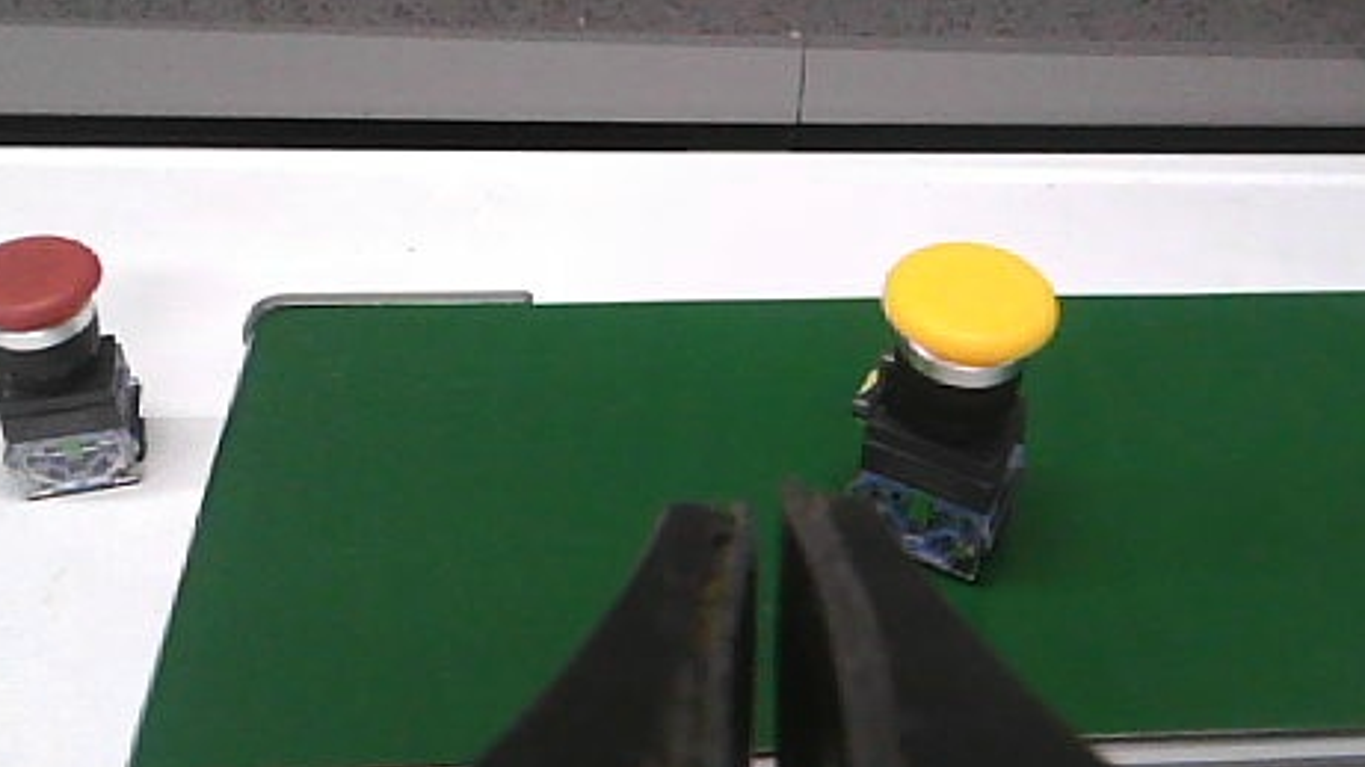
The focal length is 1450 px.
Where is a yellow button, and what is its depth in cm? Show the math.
Location: (972, 303)
Endpoints: (883, 305), (1058, 305)
Apparent size = 1058 - 883 = 175 px
True size ≈ 3.8 cm
Depth = focal length * true size / apparent size = 1450 * 3.8 / 175 = 31.5 cm
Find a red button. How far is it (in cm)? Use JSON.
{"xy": [31, 282], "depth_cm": 40.9}
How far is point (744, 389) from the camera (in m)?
0.399
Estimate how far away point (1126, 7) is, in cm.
58.2
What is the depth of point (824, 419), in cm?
39.2
